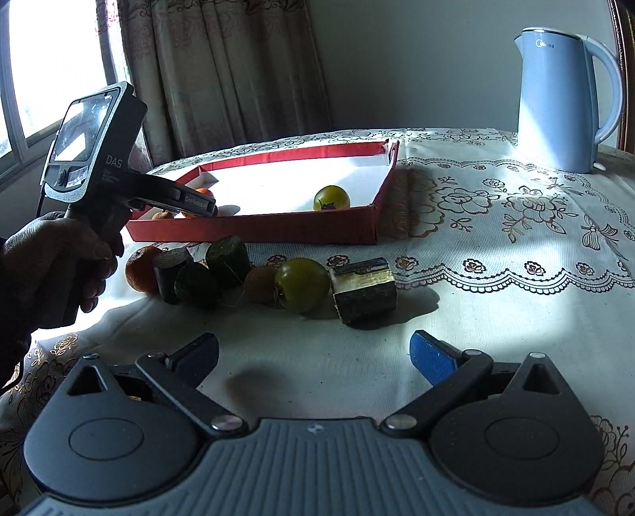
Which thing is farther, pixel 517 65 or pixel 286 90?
pixel 286 90

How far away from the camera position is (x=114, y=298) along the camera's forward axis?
0.24 meters

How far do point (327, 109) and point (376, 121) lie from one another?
242 millimetres

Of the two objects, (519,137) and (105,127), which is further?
(519,137)

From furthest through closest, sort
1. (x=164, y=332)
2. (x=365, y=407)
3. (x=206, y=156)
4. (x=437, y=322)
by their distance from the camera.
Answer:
1. (x=206, y=156)
2. (x=164, y=332)
3. (x=437, y=322)
4. (x=365, y=407)

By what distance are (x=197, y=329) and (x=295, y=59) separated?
128.6 centimetres

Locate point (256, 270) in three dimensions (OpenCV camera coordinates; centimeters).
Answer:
(-3.9, 0.4, 19.9)

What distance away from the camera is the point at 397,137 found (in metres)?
0.52

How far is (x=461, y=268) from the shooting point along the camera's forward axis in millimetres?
197

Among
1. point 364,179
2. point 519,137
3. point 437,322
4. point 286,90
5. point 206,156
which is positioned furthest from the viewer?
point 286,90

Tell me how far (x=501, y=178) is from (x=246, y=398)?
0.37 m

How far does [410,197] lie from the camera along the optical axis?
0.30 metres

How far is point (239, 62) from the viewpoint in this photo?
844mm

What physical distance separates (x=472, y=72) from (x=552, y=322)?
3.602 feet

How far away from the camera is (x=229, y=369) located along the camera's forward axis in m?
0.16

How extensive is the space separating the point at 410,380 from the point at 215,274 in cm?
15.2

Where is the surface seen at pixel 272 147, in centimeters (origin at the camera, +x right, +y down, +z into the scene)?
(-8.8, -25.0, 59.5)

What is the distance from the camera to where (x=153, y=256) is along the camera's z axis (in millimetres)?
231

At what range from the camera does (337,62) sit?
108.9 cm

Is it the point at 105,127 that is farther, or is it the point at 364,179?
the point at 364,179

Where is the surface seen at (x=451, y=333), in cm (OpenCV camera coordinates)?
(7.9, 3.9, 15.5)

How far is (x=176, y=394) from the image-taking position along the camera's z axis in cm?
6.5

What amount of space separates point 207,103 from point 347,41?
67.2 centimetres
